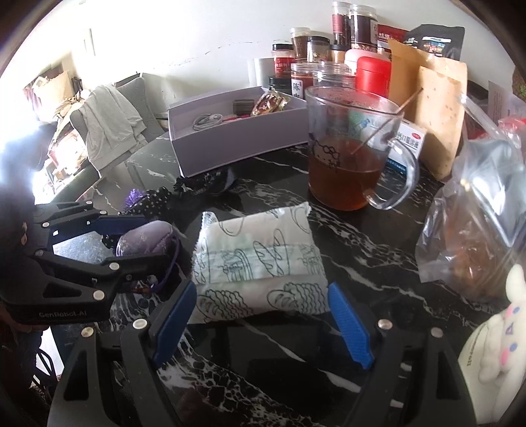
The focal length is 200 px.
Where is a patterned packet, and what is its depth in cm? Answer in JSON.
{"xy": [258, 263], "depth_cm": 12.0}
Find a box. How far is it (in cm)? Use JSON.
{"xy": [203, 150], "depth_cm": 24.3}
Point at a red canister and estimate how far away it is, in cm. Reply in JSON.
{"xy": [373, 71], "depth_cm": 21.5}
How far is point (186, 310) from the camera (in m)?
0.094
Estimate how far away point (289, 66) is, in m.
0.446
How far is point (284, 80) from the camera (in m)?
0.395
